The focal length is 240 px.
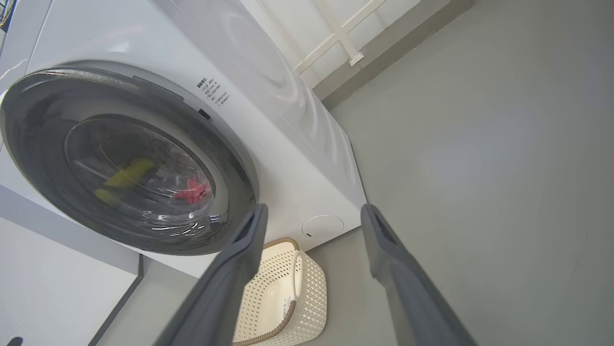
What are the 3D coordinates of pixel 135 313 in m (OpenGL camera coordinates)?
(-0.922, -0.761, -1.207)

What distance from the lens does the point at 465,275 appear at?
376mm

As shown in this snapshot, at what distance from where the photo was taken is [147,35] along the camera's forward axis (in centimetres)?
30.0

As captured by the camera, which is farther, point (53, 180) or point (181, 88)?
point (53, 180)

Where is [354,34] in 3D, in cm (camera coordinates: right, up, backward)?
(21.5, 62.5, -105.3)

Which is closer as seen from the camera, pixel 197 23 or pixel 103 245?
pixel 197 23

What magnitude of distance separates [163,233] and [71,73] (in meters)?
0.384

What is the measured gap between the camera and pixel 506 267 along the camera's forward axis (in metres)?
0.344

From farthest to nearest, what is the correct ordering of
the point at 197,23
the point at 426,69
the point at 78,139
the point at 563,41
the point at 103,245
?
1. the point at 103,245
2. the point at 426,69
3. the point at 563,41
4. the point at 78,139
5. the point at 197,23

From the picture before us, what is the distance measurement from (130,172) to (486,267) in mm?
723

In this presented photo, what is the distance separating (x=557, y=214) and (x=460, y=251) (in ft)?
0.493

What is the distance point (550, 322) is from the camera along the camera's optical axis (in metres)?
0.277

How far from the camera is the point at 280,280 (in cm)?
65.5

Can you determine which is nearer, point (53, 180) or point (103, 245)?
point (53, 180)

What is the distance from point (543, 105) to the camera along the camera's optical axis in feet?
1.480

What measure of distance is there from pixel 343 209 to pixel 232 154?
275 millimetres

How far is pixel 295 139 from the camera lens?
0.424 metres

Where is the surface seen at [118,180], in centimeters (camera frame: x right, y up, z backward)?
(-43.1, -2.1, -52.0)

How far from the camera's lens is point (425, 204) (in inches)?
19.84

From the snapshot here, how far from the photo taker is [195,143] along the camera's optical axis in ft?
1.170

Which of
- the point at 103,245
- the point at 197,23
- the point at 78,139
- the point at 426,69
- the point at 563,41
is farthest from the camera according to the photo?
the point at 103,245

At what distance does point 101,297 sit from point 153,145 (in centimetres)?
151.6

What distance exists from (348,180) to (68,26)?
537mm
